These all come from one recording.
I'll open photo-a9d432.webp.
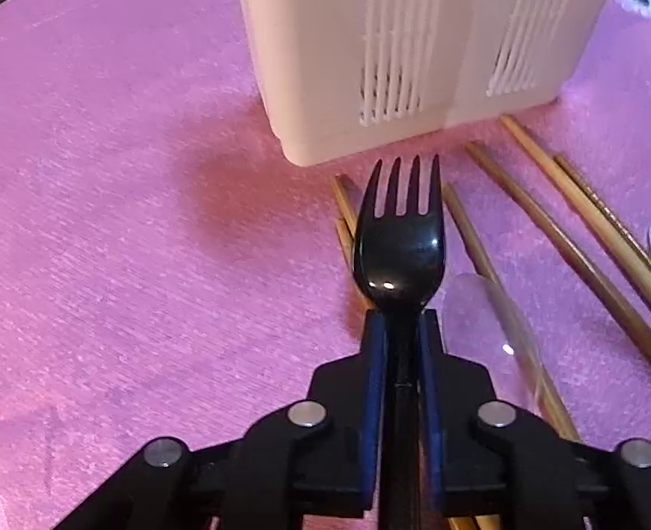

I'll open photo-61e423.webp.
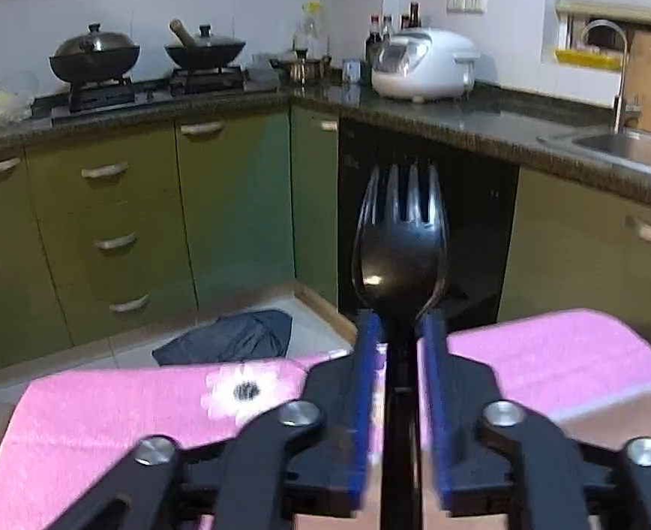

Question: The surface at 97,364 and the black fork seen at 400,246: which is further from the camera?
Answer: surface at 97,364

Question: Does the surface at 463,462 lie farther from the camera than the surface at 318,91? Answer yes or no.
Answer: no

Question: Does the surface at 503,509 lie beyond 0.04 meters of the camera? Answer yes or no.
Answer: yes

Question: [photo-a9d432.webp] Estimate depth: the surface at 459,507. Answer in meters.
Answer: 0.069

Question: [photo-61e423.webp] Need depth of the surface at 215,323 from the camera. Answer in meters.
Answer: 1.669

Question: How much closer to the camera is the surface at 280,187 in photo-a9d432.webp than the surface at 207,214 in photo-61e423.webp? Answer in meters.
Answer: 1.309

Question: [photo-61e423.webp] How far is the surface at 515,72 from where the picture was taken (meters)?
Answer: 1.334

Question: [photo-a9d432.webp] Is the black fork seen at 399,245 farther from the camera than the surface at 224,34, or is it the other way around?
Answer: surface at 224,34

